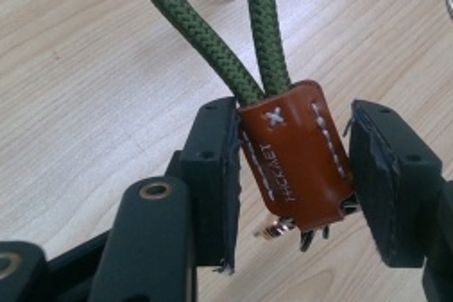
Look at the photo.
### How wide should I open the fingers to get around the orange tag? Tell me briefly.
My estimate is 1.0 in.

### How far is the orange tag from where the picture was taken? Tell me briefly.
3.9 in from the camera.

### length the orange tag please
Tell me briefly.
It comes to about 1.5 in.

